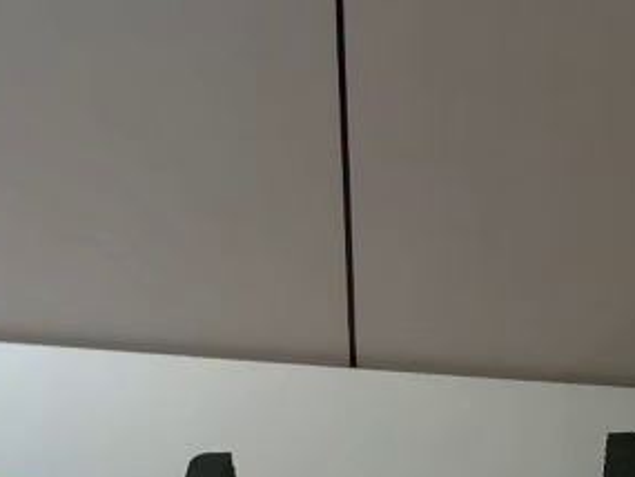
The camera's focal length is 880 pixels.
1. Between the point at 319,409 and the point at 426,264, what's the distance in mm? Just the number.
107
2. Does the gap between the lens and the point at 105,388 exceed 300 millimetres?
yes
3. What depth would a depth sensor at the camera report for the point at 426,264 in mm? Just the number.
524
4. How far away from the viewer does the point at 277,27 sit in mm? Just the number.
488
5. Need to know how much deeper the point at 486,355 is than the point at 596,139. (Unit: mm) Just the number.
72
6. Say the depth of the point at 319,409. (Unit: mm) Just the number.
518
7. What's the camera depth reading for the point at 495,139 in mm? Just the number.
482
